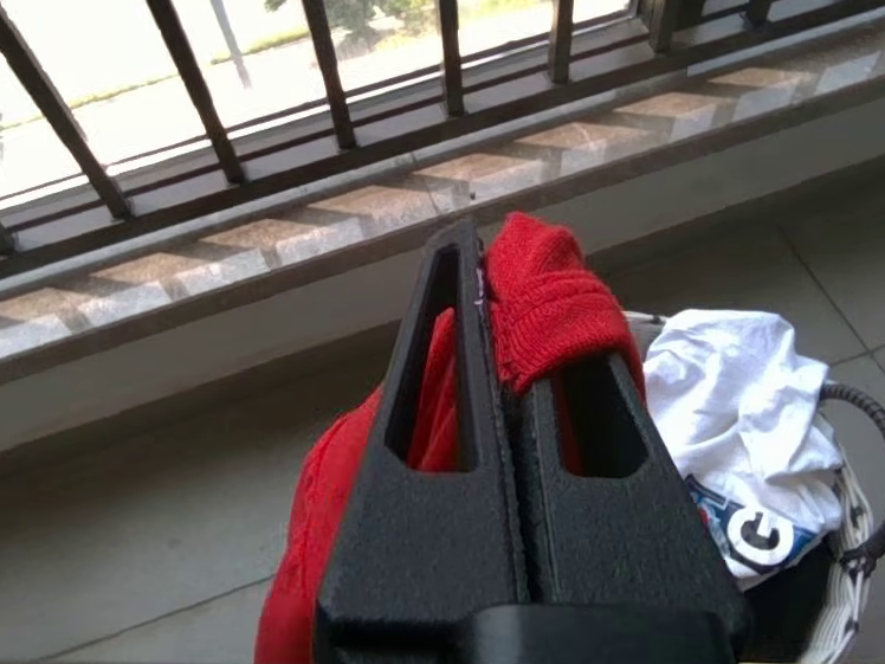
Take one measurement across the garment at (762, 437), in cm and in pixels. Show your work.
True span ≈ 21.8 cm
Endpoints: (697, 310), (815, 541)
Span in the image = sqrt((815 - 697)^2 + (541 - 310)^2) = 259 px
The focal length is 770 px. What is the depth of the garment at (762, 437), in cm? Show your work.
Distance from the camera = focal length * true span / span in the image = 770 * 21.8 / 259 = 64.8 cm
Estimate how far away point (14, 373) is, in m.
0.882
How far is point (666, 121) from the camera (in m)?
0.978
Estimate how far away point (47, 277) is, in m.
0.918
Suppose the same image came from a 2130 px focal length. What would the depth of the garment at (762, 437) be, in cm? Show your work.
Distance from the camera = focal length * true span / span in the image = 2130 * 21.8 / 259 = 179.3 cm
